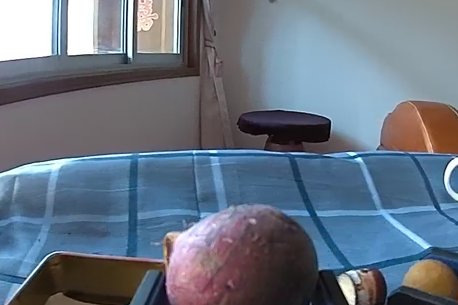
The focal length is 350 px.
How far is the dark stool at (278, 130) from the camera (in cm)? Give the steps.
True size ≈ 55.4 cm
Opposite edges: (240, 130), (330, 130)
Size in pixels = 330 − 240 = 90 px
Distance from the camera = focal length × true size ÷ size in pixels = 350 × 55.4 ÷ 90 = 215.4 cm
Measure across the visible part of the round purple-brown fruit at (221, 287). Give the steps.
True size ≈ 4.5 cm
Opposite edges: (167, 291), (316, 281)
Size in pixels = √((316 − 167)² + (291 − 281)²) = 149 px
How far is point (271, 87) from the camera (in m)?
2.528
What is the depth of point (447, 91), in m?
2.094
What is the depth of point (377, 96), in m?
2.293
